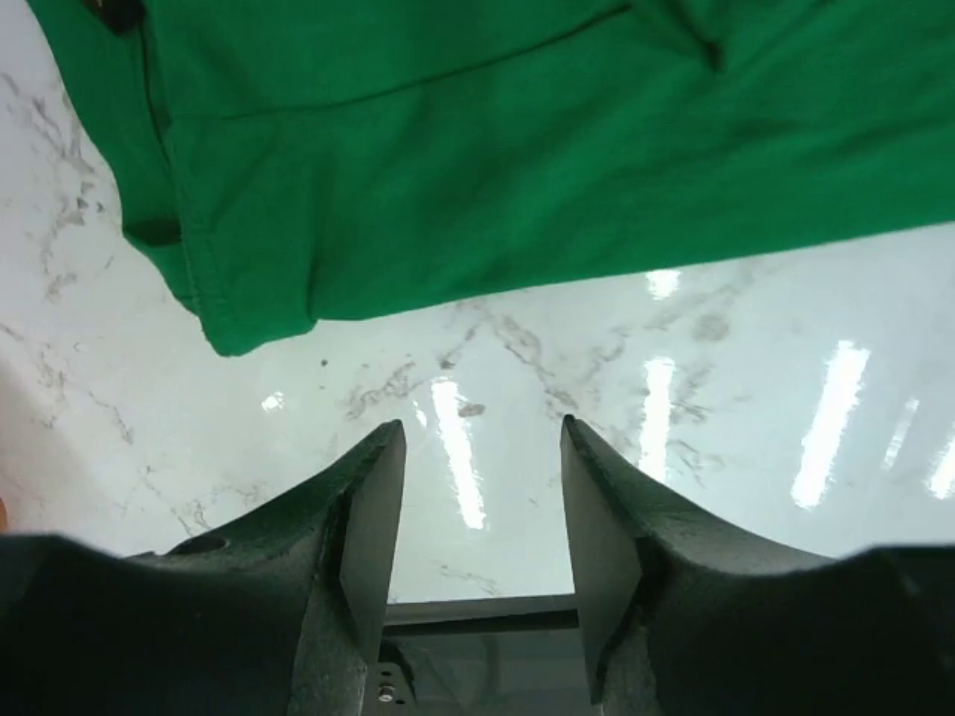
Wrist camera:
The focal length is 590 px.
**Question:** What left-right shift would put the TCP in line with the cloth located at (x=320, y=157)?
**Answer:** Approximately 4.3 centimetres to the left.

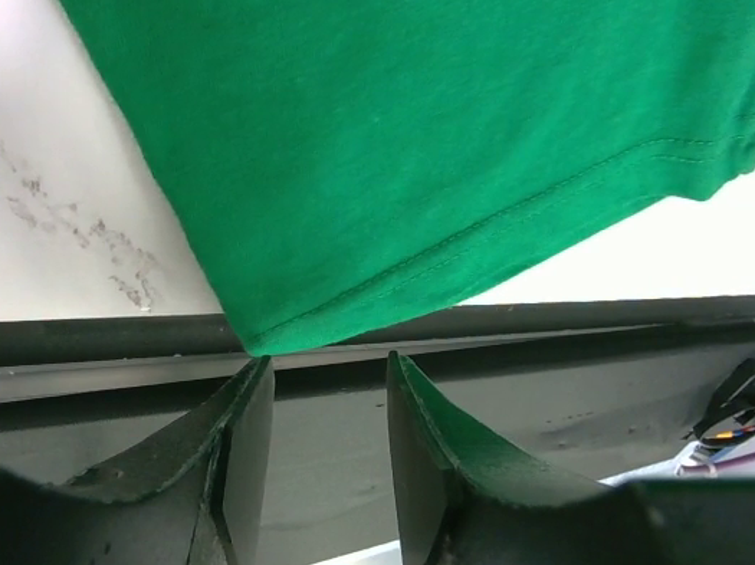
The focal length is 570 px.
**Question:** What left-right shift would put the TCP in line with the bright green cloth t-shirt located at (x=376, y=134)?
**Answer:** Approximately 1.1 centimetres to the right.

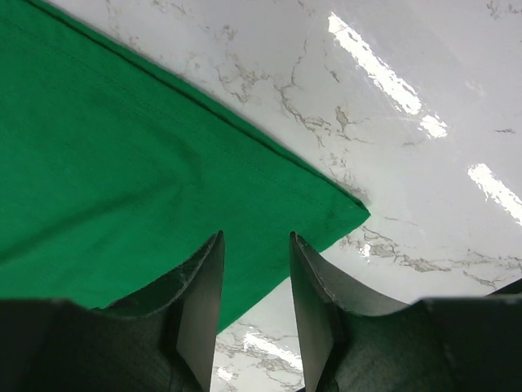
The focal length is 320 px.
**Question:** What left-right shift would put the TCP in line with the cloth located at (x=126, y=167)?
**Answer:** Approximately 7.8 centimetres to the left.

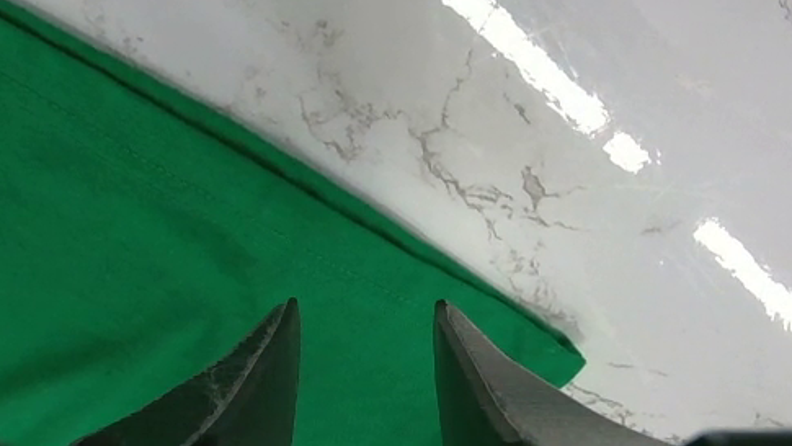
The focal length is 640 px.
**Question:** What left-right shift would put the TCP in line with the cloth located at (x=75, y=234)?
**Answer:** Approximately 8.1 centimetres to the left.

